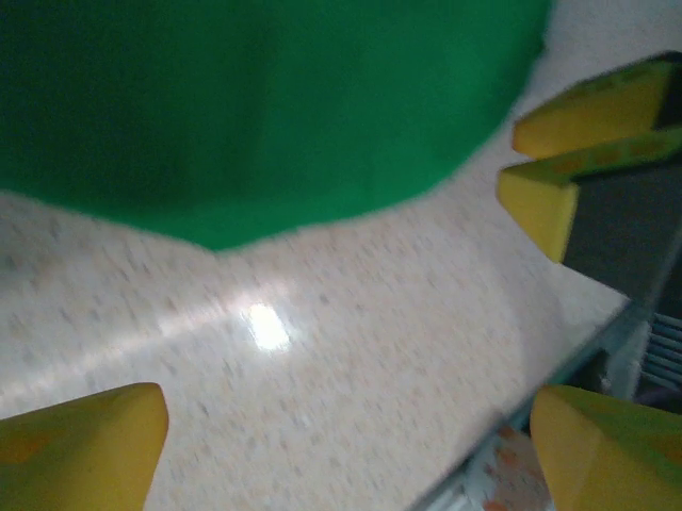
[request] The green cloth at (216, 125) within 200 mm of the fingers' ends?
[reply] yes
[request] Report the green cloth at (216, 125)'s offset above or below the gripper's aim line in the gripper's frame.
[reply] up: 50 mm
